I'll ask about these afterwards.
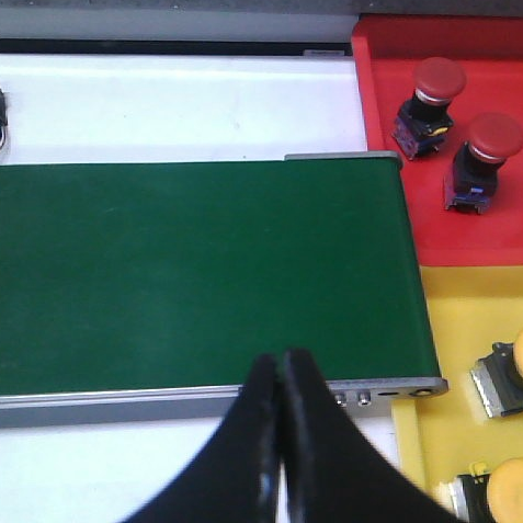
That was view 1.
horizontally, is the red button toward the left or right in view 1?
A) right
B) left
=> A
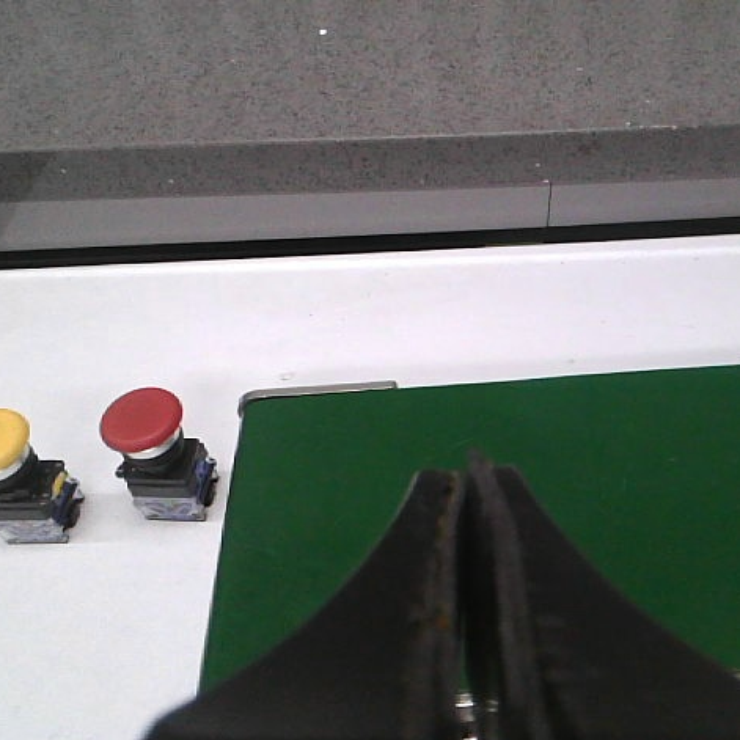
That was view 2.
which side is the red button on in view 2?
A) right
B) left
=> B
